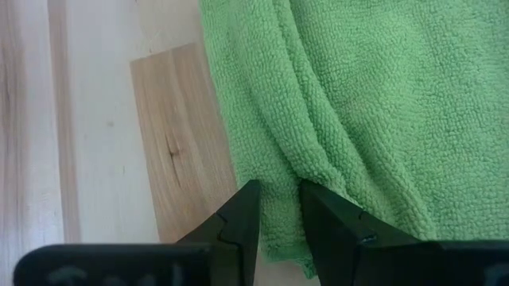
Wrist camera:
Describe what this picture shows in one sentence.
A black gripper is at the edge of a green terry cloth lying on a wooden surface with light and darker brown strips.
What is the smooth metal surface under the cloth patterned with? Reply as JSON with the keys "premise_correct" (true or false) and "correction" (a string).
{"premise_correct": false, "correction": "The surface under the cloth looks like wood, not metal, with pale and brown strips."}
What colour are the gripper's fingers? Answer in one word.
Black
Give the up/down error between the gripper's forward axis and the green towel at (280, 171), measured in the wrist camera view.
Up 0.9 centimeters.
